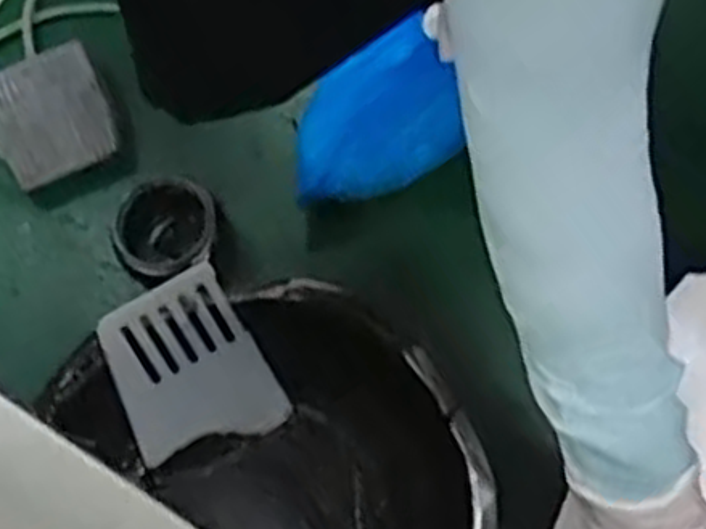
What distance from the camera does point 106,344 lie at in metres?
0.623

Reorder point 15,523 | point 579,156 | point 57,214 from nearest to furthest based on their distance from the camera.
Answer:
point 579,156 < point 15,523 < point 57,214

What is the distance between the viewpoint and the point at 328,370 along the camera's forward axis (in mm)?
674

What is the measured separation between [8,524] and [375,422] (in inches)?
8.48

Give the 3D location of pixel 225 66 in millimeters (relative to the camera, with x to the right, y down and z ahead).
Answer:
(-62, -96, 545)

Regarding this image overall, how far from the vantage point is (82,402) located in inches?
24.90

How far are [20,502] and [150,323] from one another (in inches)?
4.51

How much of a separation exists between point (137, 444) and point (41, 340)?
3.99 inches

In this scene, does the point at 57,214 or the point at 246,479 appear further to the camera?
the point at 57,214

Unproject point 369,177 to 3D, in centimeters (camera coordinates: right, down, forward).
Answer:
(1.0, -5.3, 68.1)

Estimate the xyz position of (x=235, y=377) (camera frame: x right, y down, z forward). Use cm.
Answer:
(-6.8, 6.5, 65.5)

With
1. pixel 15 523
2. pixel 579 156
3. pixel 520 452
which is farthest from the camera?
pixel 520 452

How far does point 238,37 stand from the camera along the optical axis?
54.0 cm

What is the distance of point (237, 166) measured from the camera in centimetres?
71.3

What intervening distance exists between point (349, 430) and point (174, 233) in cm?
16.9

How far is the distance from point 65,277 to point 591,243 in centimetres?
41.9

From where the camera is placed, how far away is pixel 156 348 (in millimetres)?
635

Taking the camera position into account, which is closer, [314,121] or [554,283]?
[554,283]

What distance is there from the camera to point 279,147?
2.369 feet

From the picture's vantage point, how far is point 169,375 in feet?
2.103

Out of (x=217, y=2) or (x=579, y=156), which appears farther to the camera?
(x=217, y=2)

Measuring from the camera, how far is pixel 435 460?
668 millimetres

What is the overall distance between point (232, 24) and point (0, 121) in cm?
25.2
